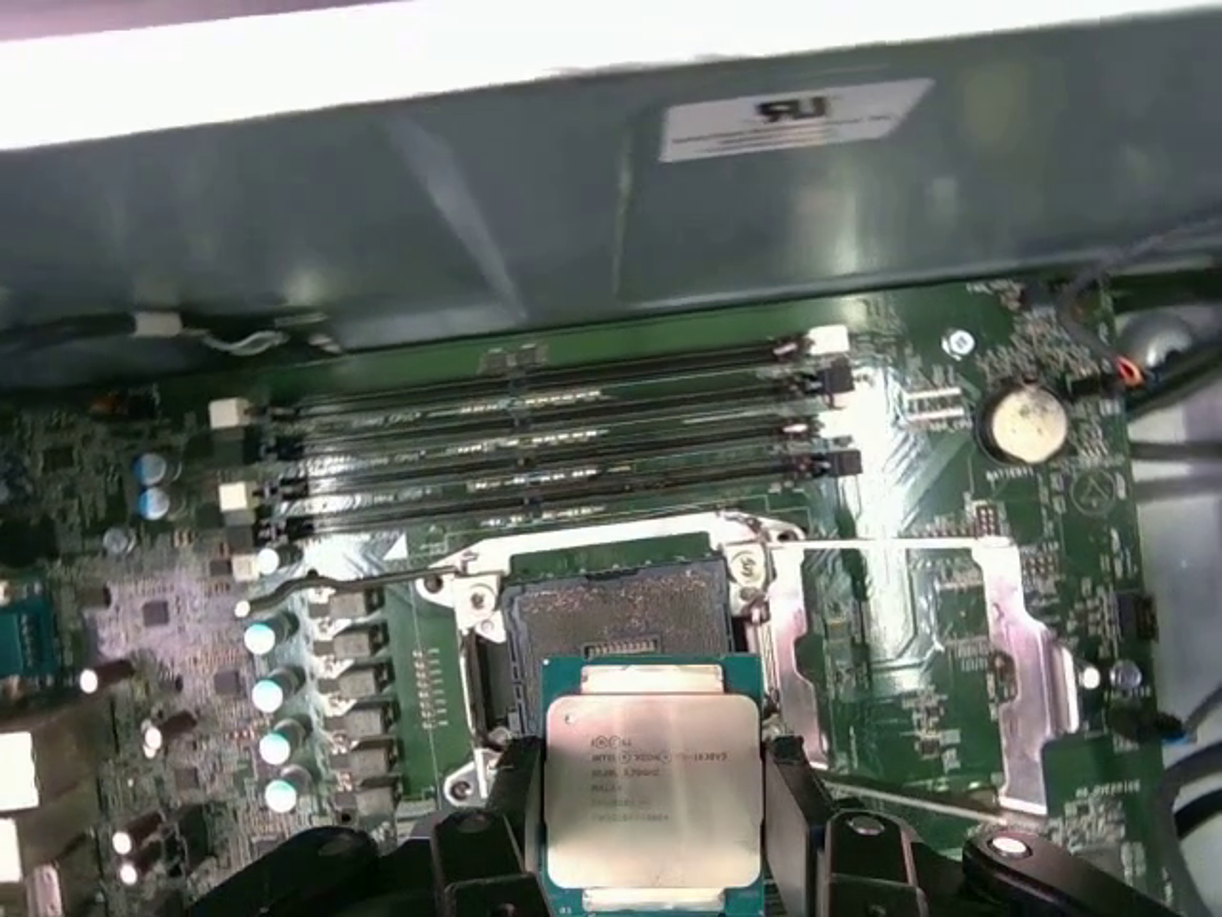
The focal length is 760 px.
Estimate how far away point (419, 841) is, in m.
0.11
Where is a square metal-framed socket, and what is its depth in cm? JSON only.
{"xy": [611, 614], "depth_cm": 19.9}
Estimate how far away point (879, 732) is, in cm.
20.4
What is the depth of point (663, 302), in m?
0.19
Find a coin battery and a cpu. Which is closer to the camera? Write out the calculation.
Coin battery: at (1026, 421), depth ~ 19.7 cm
Cpu: at (652, 786), depth ~ 14.9 cm
Comparison: 14.9 < 19.7
Closer to the camera: cpu
